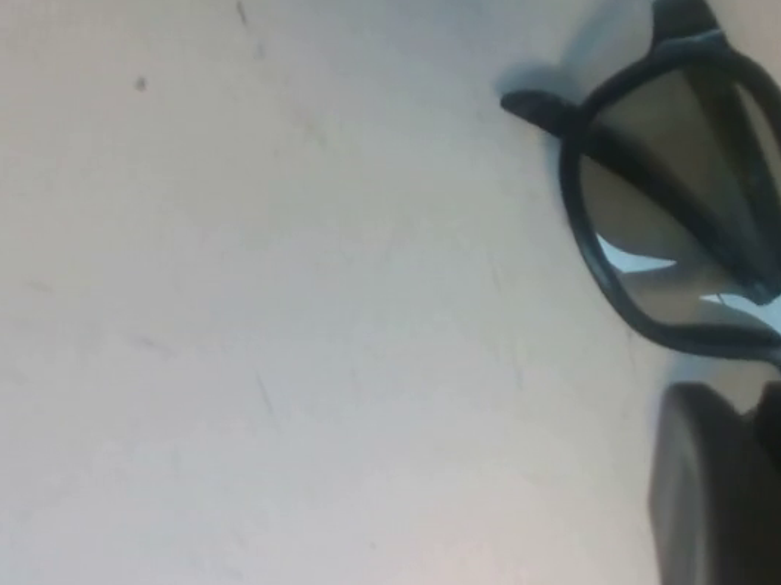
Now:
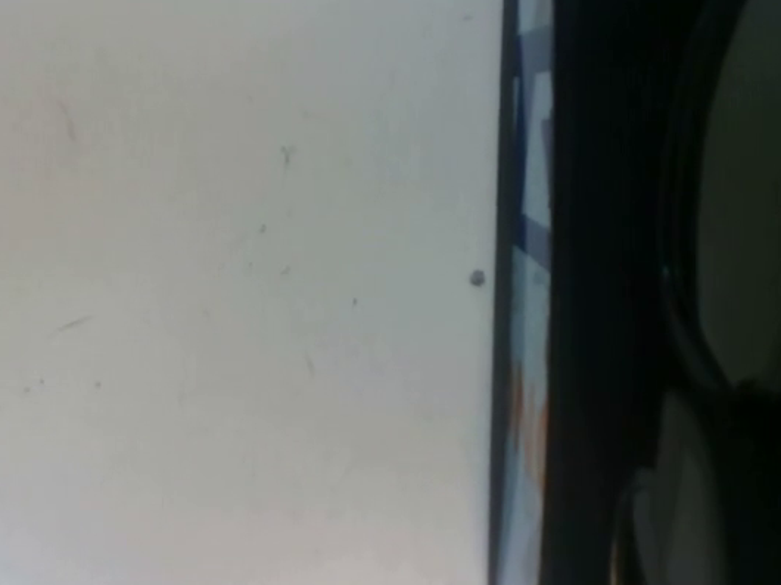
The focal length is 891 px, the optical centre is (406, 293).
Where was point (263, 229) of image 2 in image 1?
out of view
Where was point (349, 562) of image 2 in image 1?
out of view
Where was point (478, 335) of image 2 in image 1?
out of view
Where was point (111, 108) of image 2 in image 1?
out of view
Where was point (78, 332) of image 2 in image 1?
out of view
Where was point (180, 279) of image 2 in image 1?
out of view
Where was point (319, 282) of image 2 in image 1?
out of view
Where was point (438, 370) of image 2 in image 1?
out of view
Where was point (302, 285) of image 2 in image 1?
out of view
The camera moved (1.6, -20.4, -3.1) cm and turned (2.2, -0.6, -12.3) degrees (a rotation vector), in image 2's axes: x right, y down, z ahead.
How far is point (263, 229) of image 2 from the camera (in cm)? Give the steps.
Match in image 1: out of view, so can't triangulate
Depth by eye ≈ 17.8 cm
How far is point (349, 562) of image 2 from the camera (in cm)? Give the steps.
Match in image 1: out of view, so can't triangulate
Depth by eye ≈ 19.3 cm
